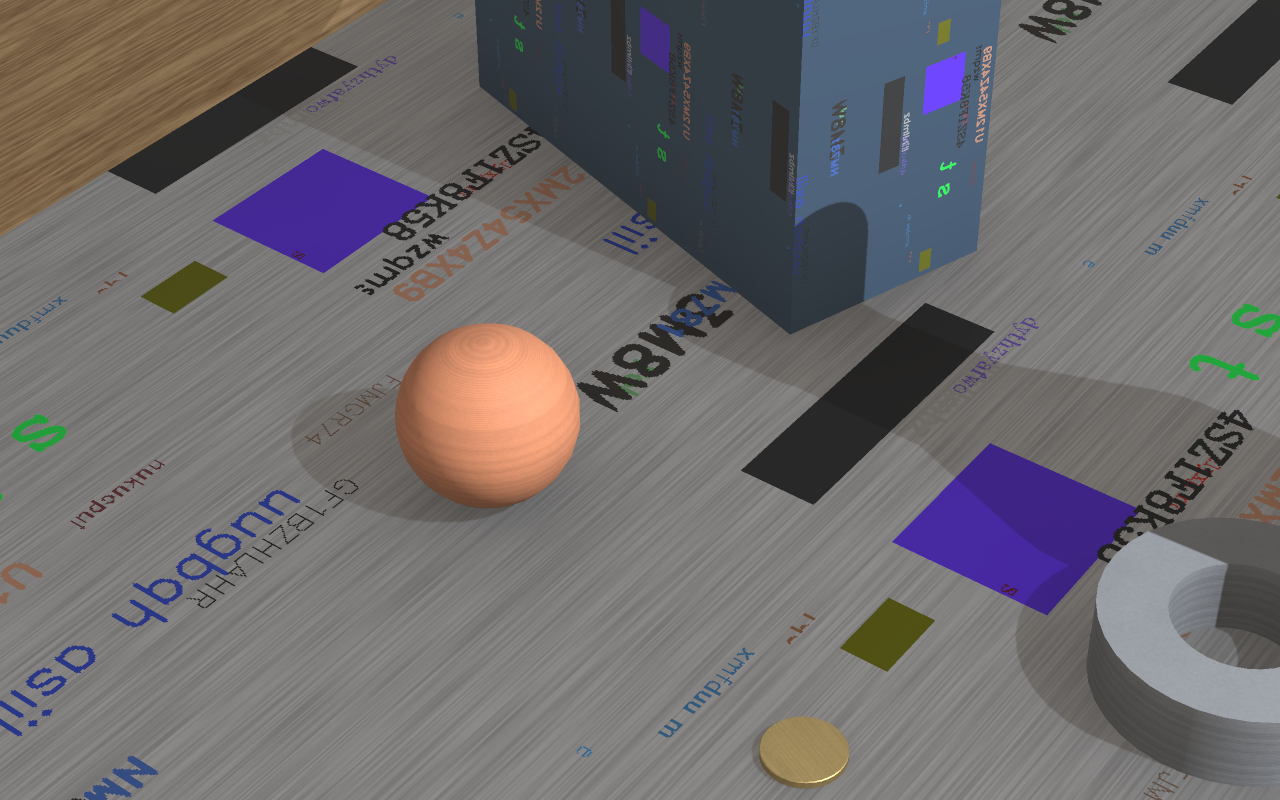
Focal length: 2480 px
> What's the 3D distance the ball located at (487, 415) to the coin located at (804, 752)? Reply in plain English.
approx 104 mm
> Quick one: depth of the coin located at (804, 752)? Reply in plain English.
That's 517 mm.
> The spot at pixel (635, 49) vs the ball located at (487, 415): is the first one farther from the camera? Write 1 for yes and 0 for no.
1
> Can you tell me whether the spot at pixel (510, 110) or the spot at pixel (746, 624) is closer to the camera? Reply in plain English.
Looks like the spot at pixel (746, 624).
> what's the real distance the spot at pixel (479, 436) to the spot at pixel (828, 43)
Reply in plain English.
Close to 126 mm.
